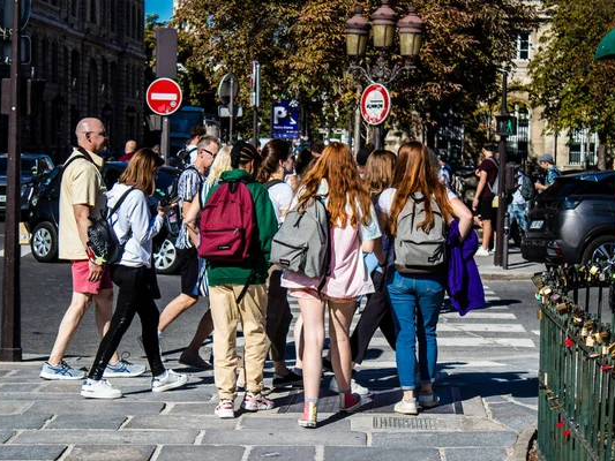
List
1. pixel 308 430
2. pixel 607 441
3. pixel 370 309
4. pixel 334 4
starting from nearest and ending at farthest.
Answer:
pixel 607 441, pixel 308 430, pixel 370 309, pixel 334 4

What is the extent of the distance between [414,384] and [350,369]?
51 centimetres

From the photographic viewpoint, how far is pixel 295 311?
14812mm

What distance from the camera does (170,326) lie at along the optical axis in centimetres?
1327

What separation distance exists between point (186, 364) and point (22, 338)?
2747 mm

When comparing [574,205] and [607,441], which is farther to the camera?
[574,205]

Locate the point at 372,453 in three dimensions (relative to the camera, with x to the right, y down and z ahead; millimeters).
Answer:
(353, 1221, 6790)

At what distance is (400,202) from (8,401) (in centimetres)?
290

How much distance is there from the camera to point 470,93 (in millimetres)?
35588

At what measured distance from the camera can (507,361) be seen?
1104cm

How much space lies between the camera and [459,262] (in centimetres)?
819

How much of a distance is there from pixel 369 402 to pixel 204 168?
117 inches

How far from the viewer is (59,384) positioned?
8948 millimetres

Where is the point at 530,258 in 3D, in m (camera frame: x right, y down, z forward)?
(3.42, 0.43, 19.10)

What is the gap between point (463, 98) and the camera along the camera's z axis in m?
35.0

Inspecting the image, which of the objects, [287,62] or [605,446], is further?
[287,62]

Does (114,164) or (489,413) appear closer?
(489,413)

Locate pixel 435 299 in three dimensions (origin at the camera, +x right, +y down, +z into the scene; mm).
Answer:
(821, 440, 7967)

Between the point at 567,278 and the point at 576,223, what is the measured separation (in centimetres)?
1214

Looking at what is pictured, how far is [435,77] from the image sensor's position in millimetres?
32604

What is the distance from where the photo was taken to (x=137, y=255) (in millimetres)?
8604

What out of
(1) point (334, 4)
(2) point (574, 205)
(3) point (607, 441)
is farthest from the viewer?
(1) point (334, 4)

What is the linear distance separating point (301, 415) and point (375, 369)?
244 centimetres
